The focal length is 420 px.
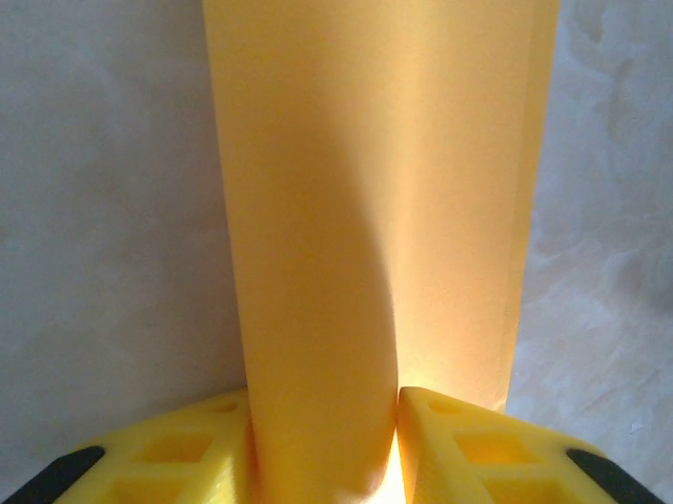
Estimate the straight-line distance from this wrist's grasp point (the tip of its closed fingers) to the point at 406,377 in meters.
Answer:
0.021

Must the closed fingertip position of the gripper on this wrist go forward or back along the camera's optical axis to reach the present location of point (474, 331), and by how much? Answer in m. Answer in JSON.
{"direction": "forward", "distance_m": 0.023}

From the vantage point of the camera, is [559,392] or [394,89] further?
[559,392]

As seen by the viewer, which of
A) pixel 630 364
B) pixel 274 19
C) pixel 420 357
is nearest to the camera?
pixel 274 19

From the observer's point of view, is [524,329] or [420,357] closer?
[420,357]

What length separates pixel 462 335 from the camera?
113 mm

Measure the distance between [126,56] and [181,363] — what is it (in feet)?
0.184

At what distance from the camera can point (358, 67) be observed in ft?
0.236

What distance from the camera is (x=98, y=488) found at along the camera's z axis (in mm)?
55

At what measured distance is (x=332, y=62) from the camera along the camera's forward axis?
0.069 meters

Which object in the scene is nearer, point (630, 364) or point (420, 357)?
point (420, 357)

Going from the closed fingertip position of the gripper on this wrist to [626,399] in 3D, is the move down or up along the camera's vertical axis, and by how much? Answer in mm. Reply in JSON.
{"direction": "down", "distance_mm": 30}

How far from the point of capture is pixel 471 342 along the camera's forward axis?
11.7cm

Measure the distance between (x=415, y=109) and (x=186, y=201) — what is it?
48 mm

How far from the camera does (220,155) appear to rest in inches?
2.93

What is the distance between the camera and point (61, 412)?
7.5 centimetres

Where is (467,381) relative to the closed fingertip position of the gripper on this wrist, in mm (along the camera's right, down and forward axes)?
(40, 3, 27)

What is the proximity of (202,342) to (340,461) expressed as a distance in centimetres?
3.6

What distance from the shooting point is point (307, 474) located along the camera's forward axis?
80mm

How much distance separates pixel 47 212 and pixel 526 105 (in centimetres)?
10.6

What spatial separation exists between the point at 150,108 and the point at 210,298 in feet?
0.118

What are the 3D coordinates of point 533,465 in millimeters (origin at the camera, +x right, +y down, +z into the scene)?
(30, 31, 60)

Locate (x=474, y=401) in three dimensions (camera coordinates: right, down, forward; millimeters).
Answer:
(45, 45, 127)

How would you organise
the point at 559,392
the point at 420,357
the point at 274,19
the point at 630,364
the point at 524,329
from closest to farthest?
the point at 274,19, the point at 420,357, the point at 524,329, the point at 559,392, the point at 630,364

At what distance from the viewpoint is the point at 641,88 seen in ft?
0.414

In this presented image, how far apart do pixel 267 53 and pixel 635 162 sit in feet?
0.430

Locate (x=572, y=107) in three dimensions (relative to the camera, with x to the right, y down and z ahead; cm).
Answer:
(6.8, -4.1, 11.4)
